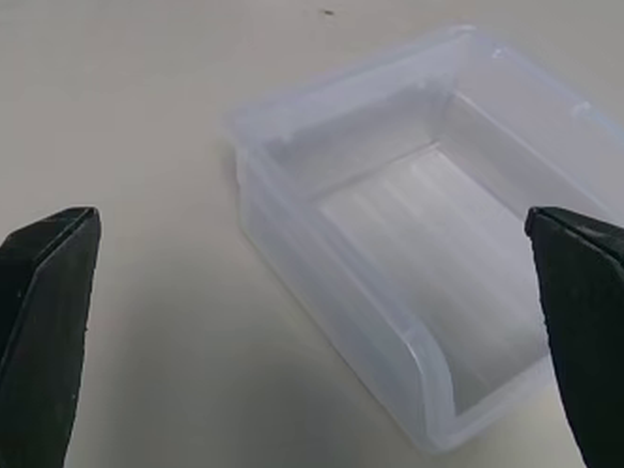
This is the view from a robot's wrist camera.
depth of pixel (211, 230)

Pixel (211, 230) sits about 23.6 cm away.

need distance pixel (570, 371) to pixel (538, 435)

About 9.7 cm.

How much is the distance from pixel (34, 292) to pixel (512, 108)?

About 22.1 cm apart.

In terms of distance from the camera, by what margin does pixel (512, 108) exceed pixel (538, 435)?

Close to 7.6 cm.

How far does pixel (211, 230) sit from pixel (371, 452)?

approx 8.6 cm

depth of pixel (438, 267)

Its depth is about 23.0 cm.

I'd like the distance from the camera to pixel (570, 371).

11.2 cm or so.

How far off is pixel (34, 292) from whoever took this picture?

About 9.2 cm.

